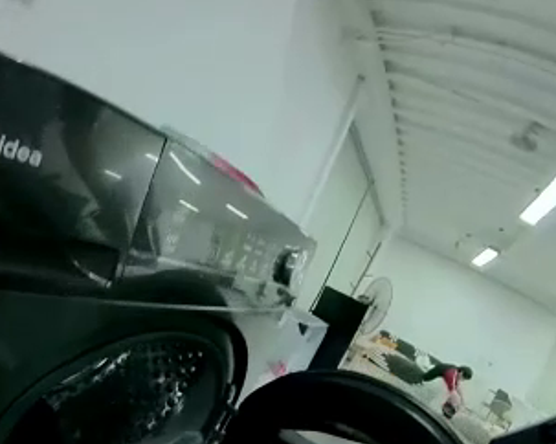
Query: What is the distance between the camera and the spot at (437,307)? Reply in plain English.
Result: It's roughly 16.5 ft from the lens.
Query: Are the camera and the machine at pixel (6,233) separated by more than 0.2 ft? Write 1 for yes and 0 for no.
Result: 1
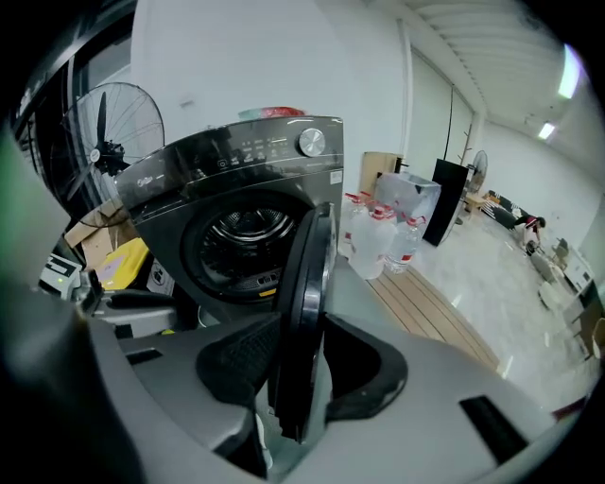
Query: What is the distance between the camera and the spot at (409,304)? Reply in plain English.
Result: It's roughly 2.7 ft from the lens.
Query: Are the camera and the spot at (376,290) separated by more than 4 ft? Write 1 for yes and 0 for no.
Result: 0
